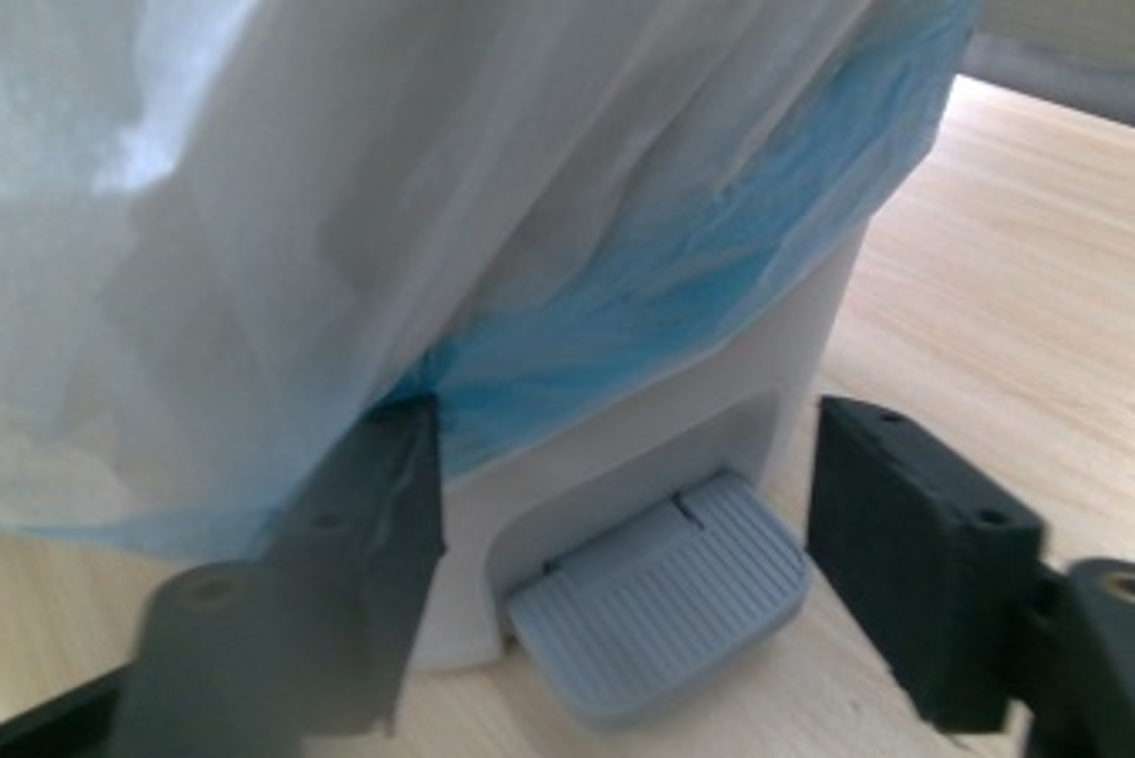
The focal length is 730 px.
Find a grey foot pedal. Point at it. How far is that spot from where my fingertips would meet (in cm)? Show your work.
Where the fingertips would meet: pixel (622, 446), depth ≈ 11.2 cm
Grey foot pedal: pixel (682, 584), depth ≈ 19.7 cm
Forward = object depth - fingertip depth = 19.7 - 11.2 = 8.5 cm
Right of the fingertips ≈ 2.3 cm
Down from the fingertips ≈ 4.2 cm
Total distance = sqrt(forward^2 + right^2 + down^2) = sqrt(8.5^2 + 2.3^2 + 4.2^2) = 9.8 cm
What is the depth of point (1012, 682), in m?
0.078
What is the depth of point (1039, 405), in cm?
23.9
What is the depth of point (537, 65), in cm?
7.6
